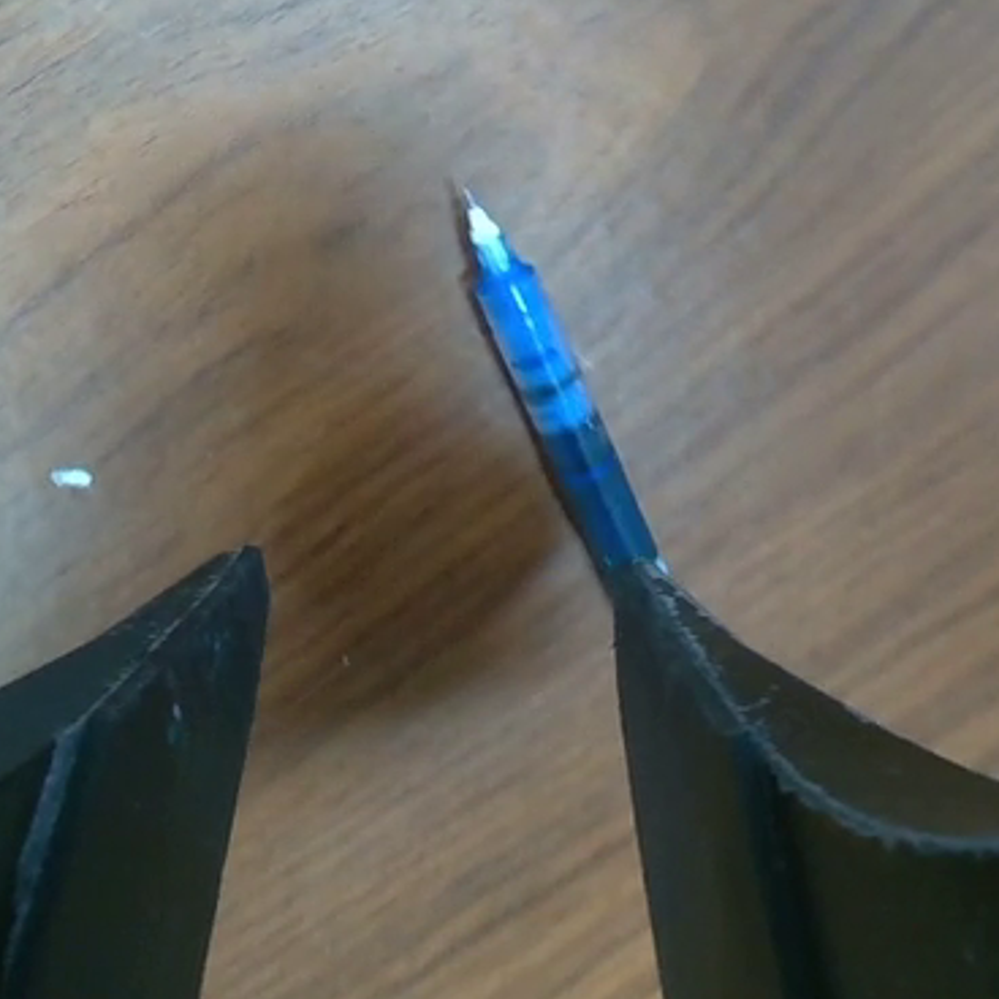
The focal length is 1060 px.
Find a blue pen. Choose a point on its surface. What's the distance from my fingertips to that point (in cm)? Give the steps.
Where the fingertips would meet: pixel (436, 585), depth ≈ 14.8 cm
Blue pen: pixel (541, 367), depth ≈ 15.7 cm
Ahead = object depth - fingertip depth = 15.7 - 14.8 = 0.9 cm
Right of the fingertips ≈ 1.5 cm
Down from the fingertips ≈ -3.1 cm
Straight-line distance = √(ahead² + right² + down²) = √(0.9² + 1.5² + (-3.1)²) = 3.6 cm
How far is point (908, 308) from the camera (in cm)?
17.6
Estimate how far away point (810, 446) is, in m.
0.179
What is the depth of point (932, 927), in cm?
4.8
